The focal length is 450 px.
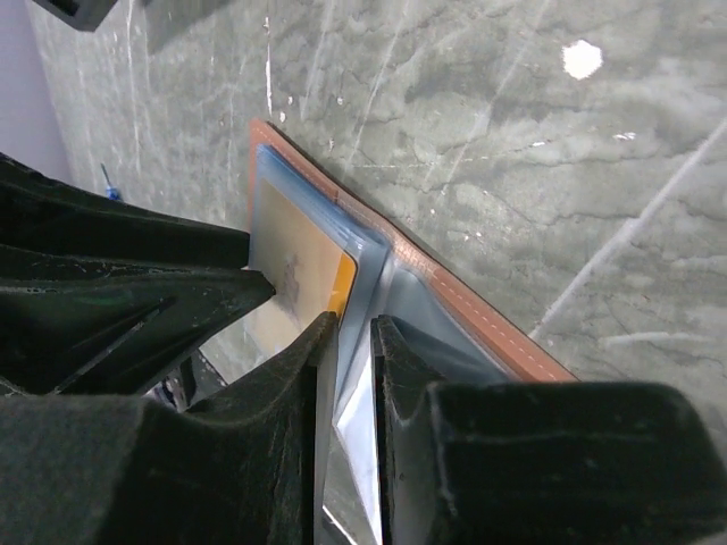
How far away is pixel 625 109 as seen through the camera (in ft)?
0.27

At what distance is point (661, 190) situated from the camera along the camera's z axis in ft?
0.27

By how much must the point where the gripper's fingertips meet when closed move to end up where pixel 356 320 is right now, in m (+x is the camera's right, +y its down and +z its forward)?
(-0.002, 0.001, 0.006)

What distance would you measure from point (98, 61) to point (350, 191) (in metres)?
0.30

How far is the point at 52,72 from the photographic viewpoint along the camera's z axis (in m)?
0.47

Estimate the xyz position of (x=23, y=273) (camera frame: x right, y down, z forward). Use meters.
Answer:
(-0.101, 0.001, 0.128)

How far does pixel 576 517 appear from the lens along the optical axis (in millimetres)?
28

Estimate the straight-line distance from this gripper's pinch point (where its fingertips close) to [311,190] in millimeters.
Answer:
49

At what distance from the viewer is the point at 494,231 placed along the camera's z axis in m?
0.11

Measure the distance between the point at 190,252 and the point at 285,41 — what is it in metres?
0.09

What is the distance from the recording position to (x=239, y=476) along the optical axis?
52mm

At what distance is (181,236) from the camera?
17.4 centimetres

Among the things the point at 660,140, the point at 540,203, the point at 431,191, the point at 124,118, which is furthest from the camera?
the point at 124,118

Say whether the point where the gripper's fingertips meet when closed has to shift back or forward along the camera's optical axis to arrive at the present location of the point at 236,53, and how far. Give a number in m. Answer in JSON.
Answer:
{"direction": "forward", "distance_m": 0.031}

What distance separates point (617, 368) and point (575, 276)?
0.02 metres

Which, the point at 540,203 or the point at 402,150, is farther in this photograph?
the point at 402,150

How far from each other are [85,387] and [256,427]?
0.14 m

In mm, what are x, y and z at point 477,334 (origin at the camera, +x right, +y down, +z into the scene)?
(29, 18, 122)

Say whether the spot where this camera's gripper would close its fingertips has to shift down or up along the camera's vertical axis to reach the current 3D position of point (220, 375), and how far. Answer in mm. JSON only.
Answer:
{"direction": "down", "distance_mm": 59}

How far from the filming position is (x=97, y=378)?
0.16 m

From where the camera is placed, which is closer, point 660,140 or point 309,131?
point 660,140

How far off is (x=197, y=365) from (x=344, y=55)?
29.1 centimetres

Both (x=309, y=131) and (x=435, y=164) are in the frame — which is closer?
(x=435, y=164)

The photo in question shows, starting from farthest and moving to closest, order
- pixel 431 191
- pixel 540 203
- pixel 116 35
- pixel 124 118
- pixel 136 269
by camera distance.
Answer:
pixel 124 118, pixel 116 35, pixel 136 269, pixel 431 191, pixel 540 203

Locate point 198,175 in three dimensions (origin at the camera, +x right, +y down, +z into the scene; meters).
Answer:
(-0.096, -0.052, 0.245)

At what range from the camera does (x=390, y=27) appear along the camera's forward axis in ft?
0.39

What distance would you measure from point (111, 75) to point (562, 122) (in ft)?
1.10
